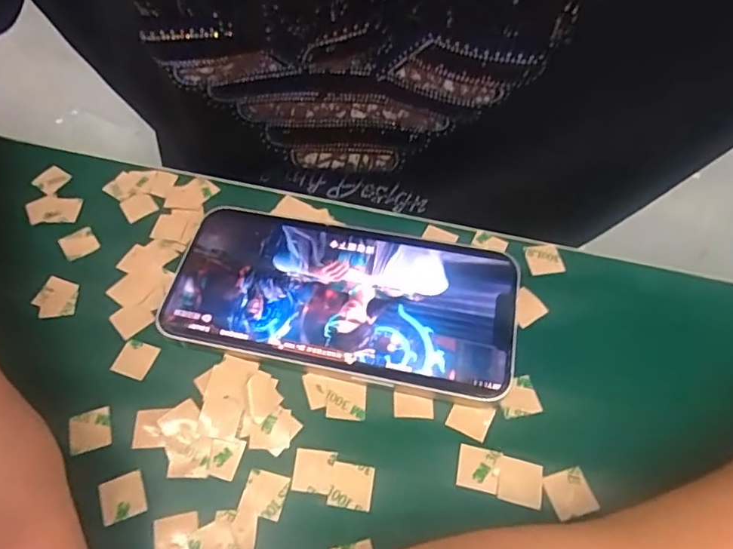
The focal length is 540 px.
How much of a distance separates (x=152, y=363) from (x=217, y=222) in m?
0.071

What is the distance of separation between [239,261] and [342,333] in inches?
2.32

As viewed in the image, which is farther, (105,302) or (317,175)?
(317,175)

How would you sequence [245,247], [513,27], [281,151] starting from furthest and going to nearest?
[281,151] > [245,247] > [513,27]

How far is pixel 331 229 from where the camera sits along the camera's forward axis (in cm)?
24.9

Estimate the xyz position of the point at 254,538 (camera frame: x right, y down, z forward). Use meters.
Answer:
(-0.039, 0.090, 0.185)

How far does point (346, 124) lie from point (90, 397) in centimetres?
16.4

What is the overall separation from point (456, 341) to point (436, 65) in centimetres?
10.9

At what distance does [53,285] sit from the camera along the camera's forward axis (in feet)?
0.783

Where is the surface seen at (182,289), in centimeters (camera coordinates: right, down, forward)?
(-7.9, 0.6, 23.1)

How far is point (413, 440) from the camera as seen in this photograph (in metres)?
0.207

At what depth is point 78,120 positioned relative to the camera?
4.625ft

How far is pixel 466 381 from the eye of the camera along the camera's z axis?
0.688 feet

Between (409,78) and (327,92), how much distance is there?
0.042 metres

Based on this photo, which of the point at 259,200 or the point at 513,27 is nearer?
the point at 513,27

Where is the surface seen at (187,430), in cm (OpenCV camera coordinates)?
(-6.8, 5.9, 20.2)

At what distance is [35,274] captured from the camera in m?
0.242

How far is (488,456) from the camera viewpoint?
20.3 cm

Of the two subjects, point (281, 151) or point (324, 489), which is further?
point (281, 151)

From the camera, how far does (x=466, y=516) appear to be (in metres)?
0.192

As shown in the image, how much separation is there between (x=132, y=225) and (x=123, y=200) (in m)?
0.018

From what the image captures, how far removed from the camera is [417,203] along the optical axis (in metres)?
0.279

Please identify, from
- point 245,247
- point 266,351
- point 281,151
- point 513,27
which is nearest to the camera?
point 513,27
